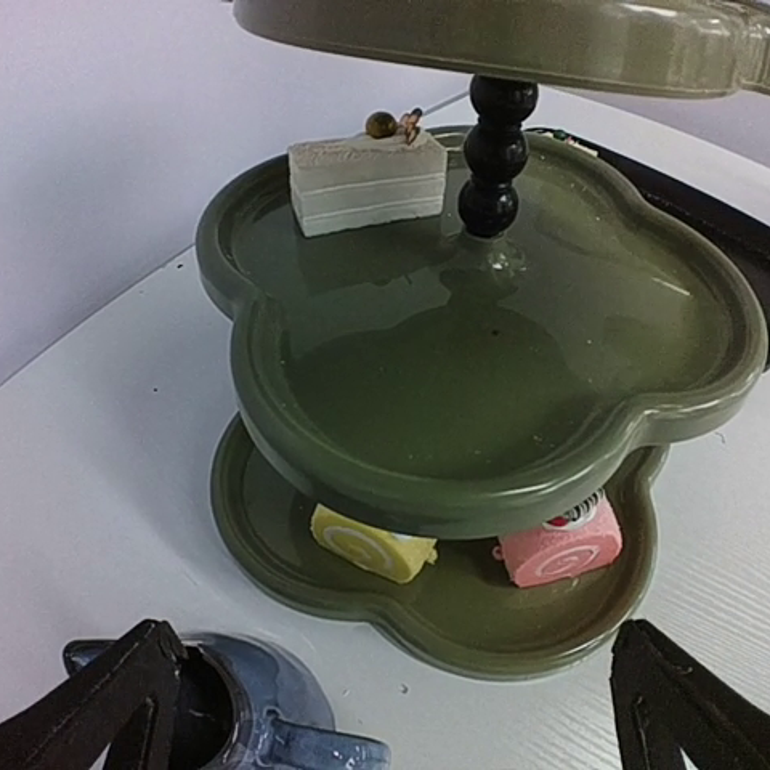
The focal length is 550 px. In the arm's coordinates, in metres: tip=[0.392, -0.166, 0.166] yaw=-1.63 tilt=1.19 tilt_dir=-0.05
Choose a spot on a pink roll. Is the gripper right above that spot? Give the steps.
Pink roll: pixel (576, 544)
Spot straight below the gripper: (408, 739)
Gap right in the image ≈ 0.077 m
Gap up in the image ≈ 0.079 m
Image right, in the arm's axes = (cos(yaw), sin(yaw)) = (cos(-1.63), sin(-1.63)) = (-0.059, -0.998)
Image up, in the arm's axes = (-sin(yaw), cos(yaw)) = (0.998, -0.059)
Move = gap right × image right + gap up × image up = 0.077 × (-0.059, -0.998) + 0.079 × (0.998, -0.059) = (0.074, -0.082) m
Target = tip + move = (0.392, -0.166) + (0.074, -0.082) = (0.466, -0.248) m
Length of the move = √(0.074² + (-0.082)²) = 0.110 m
Lined up (within 0.02 m)? 0.110 ≥ 0.02, so no
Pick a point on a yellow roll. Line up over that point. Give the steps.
Yellow roll: pixel (379, 552)
Spot straight below the gripper: (408, 739)
Gap right in the image ≈ -0.012 m
Gap up in the image ≈ 0.083 m
Image right, in the arm's axes = (cos(yaw), sin(yaw)) = (cos(-1.63), sin(-1.63)) = (-0.059, -0.998)
Image up, in the arm's axes = (-sin(yaw), cos(yaw)) = (0.998, -0.059)
Move = gap right × image right + gap up × image up = -0.012 × (-0.059, -0.998) + 0.083 × (0.998, -0.059) = (0.084, 0.007) m
Target = tip + move = (0.392, -0.166) + (0.084, 0.007) = (0.476, -0.159) m
Length of the move = √(0.084² + 0.007²) = 0.084 m
Lined up already (within 0.02 m)? 0.084 ≥ 0.02, so no
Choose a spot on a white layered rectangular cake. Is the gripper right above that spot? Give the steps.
White layered rectangular cake: pixel (355, 183)
Spot straight below the gripper: (408, 739)
Gap right in the image ≈ -0.019 m
Gap up in the image ≈ 0.195 m
Image right, in the arm's axes = (cos(yaw), sin(yaw)) = (cos(-1.63), sin(-1.63)) = (-0.059, -0.998)
Image up, in the arm's axes = (-sin(yaw), cos(yaw)) = (0.998, -0.059)
Move = gap right × image right + gap up × image up = -0.019 × (-0.059, -0.998) + 0.195 × (0.998, -0.059) = (0.196, 0.007) m
Target = tip + move = (0.392, -0.166) + (0.196, 0.007) = (0.588, -0.159) m
Length of the move = √(0.196² + 0.007²) = 0.196 m
Lined up (within 0.02 m)? 0.196 ≥ 0.02, so no
